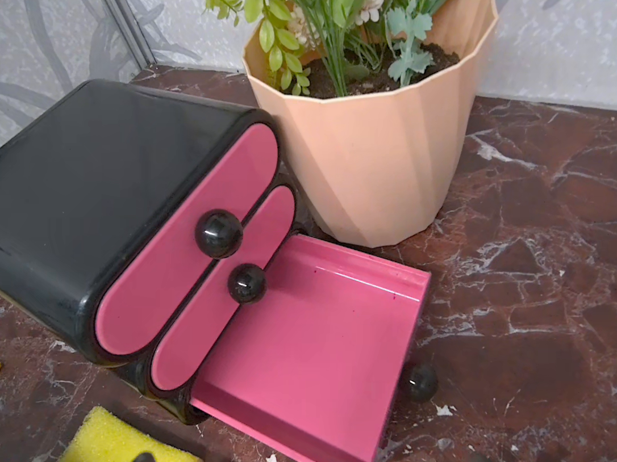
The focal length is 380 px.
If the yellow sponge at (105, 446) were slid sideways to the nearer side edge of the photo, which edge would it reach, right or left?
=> left
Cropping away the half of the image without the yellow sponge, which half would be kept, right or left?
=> left
